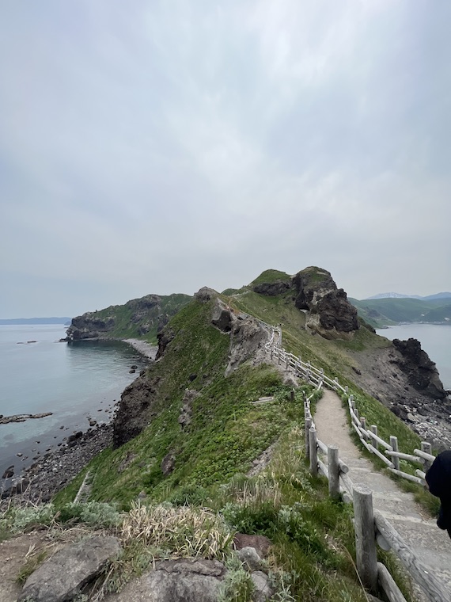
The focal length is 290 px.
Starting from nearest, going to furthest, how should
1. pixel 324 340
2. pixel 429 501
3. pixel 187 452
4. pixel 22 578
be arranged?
pixel 22 578
pixel 429 501
pixel 187 452
pixel 324 340

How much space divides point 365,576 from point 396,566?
0.66 m

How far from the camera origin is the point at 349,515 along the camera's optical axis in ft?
22.3

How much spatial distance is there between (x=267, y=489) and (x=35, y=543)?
5.15 m

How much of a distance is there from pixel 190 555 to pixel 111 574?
48.8 inches

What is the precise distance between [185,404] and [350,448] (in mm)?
21253

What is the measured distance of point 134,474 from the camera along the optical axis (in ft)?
75.1

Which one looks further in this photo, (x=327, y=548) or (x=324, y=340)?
(x=324, y=340)

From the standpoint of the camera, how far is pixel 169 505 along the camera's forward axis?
7285 mm

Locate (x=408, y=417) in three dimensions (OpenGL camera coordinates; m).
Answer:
(32.69, -20.69, -51.28)

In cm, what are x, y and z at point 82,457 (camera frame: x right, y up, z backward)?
(-1996, -2184, -4016)

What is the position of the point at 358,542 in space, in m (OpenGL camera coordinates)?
(2.34, -4.27, -5.08)

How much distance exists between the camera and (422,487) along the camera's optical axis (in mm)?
8906

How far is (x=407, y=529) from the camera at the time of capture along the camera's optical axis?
23.5 ft

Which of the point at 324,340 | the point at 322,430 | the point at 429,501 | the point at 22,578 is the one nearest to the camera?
the point at 22,578

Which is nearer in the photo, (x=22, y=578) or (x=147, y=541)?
(x=22, y=578)

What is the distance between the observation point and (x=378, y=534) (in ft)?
16.3

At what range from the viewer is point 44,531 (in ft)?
18.6

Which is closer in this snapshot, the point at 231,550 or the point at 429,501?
the point at 231,550

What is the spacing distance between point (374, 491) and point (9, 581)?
31.8 feet

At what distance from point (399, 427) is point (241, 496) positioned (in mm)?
27289

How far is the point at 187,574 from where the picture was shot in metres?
4.49

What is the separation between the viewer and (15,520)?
5.75 metres
